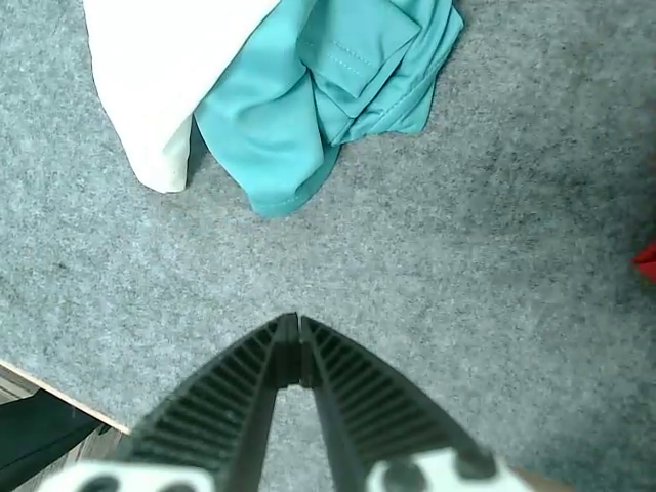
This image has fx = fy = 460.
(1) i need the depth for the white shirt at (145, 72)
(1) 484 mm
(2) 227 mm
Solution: 2
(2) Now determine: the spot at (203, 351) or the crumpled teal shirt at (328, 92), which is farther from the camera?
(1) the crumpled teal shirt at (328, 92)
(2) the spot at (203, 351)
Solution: 2
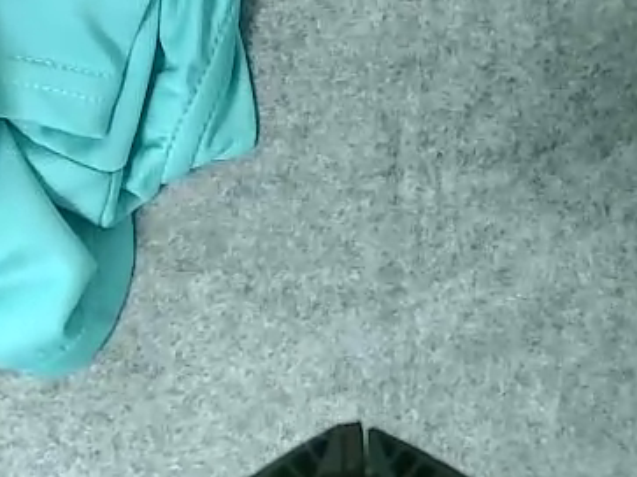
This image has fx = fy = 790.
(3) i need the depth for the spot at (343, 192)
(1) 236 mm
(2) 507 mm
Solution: 1
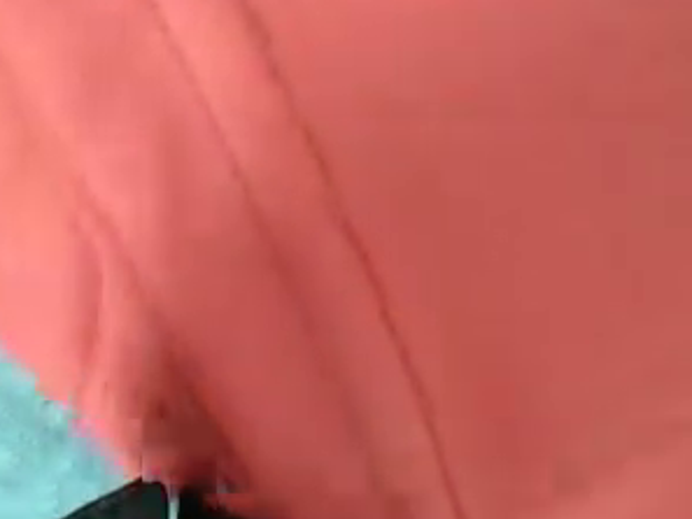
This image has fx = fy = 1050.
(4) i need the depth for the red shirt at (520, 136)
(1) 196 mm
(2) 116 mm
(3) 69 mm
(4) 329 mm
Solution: 2
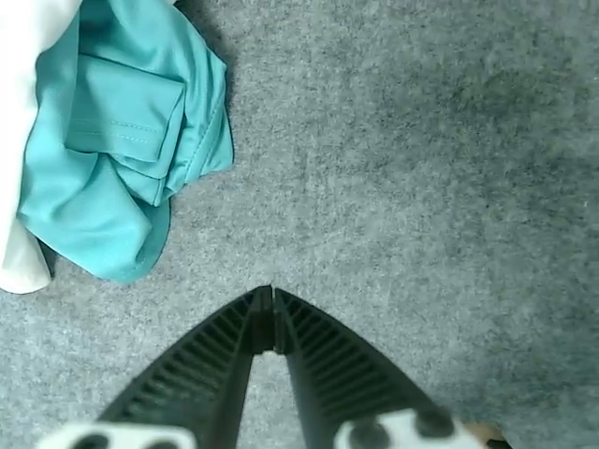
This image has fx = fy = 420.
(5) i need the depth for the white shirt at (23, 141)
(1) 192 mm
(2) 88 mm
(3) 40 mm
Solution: 1
